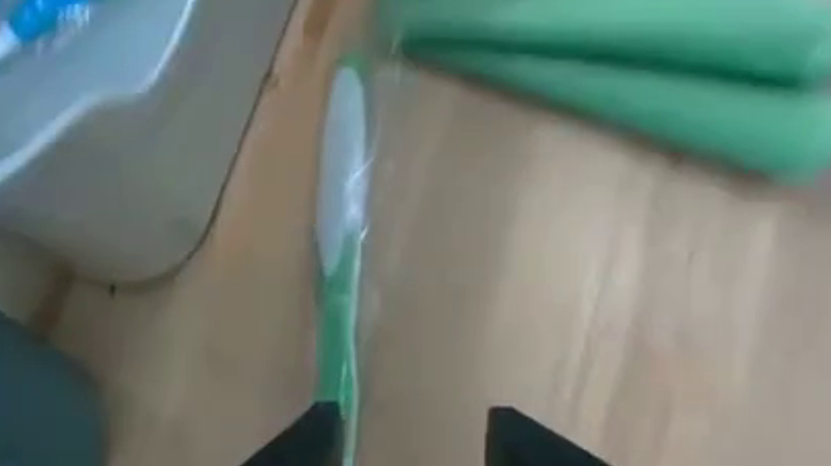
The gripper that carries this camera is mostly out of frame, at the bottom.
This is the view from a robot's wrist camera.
Operator: If the gripper were to line up with the white bin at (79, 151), would it shift left or right?
Robot: left
Operator: To get my fingers lined up with the toothbrush at (29, 17), which way and how far do I move sideways? Use inches.
Robot: left 4.3
Operator: Next target the green cloth at (662, 44): what gripper-frame move gets the fingertips there? Use inches.
Robot: right 2.7, up 2.6 and forward 3.6
Operator: Before grasping, in my camera's picture, do I need to go up or down to point straight at the toothbrush at (29, 17)?
Robot: up
Operator: In the direction the fingers point, how far is the toothbrush at (29, 17) ahead of the jaws? Use inches. Just the number.
Robot: 4.8
Operator: Looking at this photo, what's the depth of the white bin? Use inches. Just the number.
Robot: 4.6
